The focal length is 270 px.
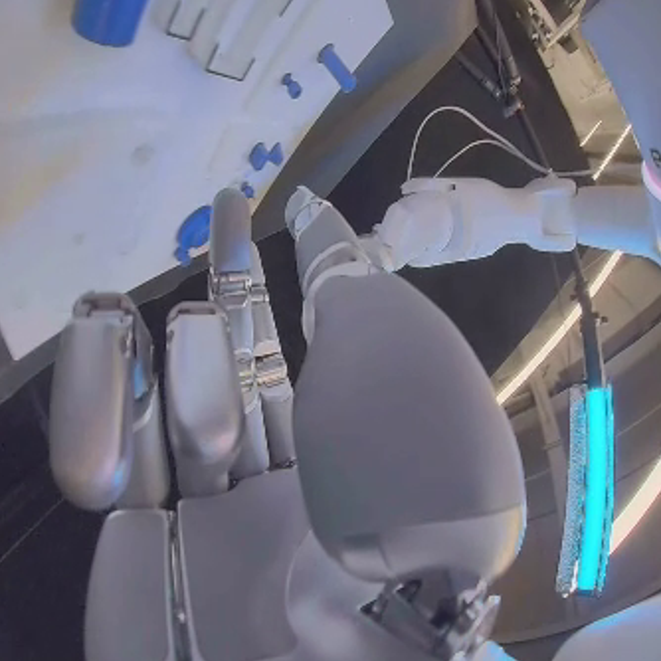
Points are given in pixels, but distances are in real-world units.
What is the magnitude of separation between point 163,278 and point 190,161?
0.20m

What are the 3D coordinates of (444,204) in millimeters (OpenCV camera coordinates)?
(166, -143, 349)

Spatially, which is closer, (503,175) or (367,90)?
(367,90)

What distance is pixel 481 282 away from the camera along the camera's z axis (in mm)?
904

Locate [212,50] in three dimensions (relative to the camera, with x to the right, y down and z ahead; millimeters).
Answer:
(-71, -137, 117)

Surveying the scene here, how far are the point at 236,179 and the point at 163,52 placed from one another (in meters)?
0.20

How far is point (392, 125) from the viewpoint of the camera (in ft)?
2.16

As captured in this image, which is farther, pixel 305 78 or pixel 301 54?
pixel 305 78

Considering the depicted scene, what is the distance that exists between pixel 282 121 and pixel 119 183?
0.19 metres

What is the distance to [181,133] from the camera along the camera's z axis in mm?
171

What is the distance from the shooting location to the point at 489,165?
614 millimetres

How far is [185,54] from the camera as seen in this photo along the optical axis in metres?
0.12

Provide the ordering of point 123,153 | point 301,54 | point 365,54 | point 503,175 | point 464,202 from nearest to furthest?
point 123,153 < point 301,54 < point 365,54 < point 464,202 < point 503,175

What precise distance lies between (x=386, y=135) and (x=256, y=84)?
1.974 feet

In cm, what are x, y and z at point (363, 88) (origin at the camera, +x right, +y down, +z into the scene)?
(5.7, -31.0, 35.6)

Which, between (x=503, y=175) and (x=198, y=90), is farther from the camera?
(x=503, y=175)

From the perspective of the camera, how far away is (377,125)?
58.3cm

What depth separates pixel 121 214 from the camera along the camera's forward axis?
0.18 metres

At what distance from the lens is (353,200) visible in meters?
0.77

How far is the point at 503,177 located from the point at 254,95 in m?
0.72

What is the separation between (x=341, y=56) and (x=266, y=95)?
0.11 metres

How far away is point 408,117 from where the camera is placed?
63.6 centimetres

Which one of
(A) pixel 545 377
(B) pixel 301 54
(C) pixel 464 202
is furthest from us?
(A) pixel 545 377
